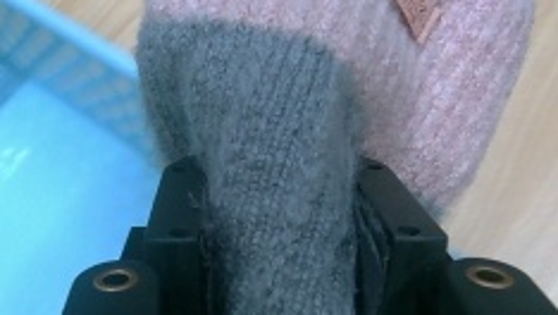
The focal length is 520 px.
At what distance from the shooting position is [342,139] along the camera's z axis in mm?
92

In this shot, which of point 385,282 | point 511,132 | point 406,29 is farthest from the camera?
point 511,132

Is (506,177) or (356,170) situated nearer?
(356,170)

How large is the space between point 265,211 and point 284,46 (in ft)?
0.10

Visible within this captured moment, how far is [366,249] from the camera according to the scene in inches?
3.35

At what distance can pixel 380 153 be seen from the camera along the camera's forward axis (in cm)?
10.7

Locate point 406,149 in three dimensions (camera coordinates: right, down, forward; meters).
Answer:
(0.026, -0.002, 0.110)

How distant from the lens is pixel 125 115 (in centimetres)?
24.2

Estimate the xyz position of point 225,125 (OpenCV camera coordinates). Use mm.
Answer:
(-10, -6, 91)

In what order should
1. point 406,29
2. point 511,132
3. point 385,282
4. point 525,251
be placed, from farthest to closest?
1. point 511,132
2. point 525,251
3. point 406,29
4. point 385,282

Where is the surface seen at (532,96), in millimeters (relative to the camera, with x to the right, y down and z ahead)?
(130, -31, 282)

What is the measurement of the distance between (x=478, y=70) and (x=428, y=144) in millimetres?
18

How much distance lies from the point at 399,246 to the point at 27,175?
247mm

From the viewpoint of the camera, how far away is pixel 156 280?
72mm

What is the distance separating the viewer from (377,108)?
0.332ft

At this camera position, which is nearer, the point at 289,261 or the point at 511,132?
the point at 289,261

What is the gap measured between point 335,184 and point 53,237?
0.21m

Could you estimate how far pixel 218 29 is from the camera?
0.319 feet

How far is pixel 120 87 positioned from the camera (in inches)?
8.52

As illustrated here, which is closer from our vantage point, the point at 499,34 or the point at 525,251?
the point at 499,34

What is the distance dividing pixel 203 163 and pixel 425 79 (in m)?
0.05

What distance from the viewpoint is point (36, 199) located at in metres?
0.26

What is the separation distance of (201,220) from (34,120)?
0.784 feet
